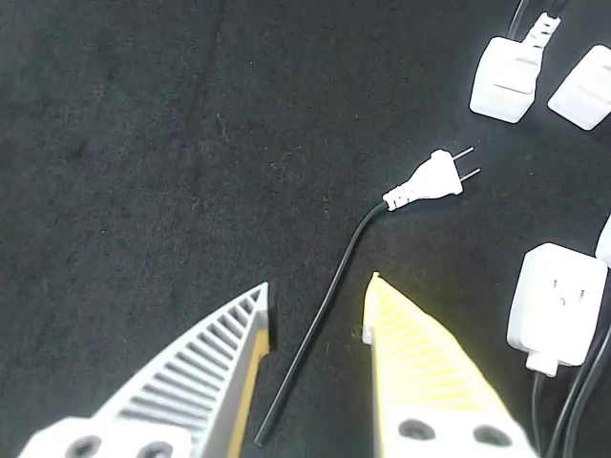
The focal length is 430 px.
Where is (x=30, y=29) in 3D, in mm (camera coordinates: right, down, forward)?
(-157, -115, 256)

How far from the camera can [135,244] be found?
207 millimetres

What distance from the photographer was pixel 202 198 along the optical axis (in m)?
0.219

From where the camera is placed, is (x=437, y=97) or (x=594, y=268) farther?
(x=437, y=97)

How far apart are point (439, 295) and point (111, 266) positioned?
0.155 metres

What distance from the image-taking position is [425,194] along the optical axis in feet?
0.721

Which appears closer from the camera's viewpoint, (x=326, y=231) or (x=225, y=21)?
(x=326, y=231)

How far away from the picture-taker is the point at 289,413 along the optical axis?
18.2 cm

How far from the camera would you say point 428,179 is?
8.58 inches

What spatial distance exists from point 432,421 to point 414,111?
20.6 centimetres

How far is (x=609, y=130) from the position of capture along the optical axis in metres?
0.255

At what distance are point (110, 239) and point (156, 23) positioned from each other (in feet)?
0.462

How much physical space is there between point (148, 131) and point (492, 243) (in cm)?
18.8

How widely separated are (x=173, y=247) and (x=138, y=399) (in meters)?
0.132

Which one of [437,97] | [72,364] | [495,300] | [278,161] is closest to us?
[72,364]

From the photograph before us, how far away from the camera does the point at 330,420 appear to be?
0.182 m

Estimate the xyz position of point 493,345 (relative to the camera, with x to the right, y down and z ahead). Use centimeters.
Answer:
(9.0, 5.6, 19.9)

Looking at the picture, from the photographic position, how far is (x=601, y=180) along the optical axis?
241 millimetres

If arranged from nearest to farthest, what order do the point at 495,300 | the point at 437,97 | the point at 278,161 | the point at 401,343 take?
the point at 401,343 < the point at 495,300 < the point at 278,161 < the point at 437,97

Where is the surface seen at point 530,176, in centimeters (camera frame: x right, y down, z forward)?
(12.8, -2.6, 23.8)

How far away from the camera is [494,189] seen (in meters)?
0.233

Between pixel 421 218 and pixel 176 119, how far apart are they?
0.141 m

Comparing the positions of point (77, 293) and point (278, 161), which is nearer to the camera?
point (77, 293)
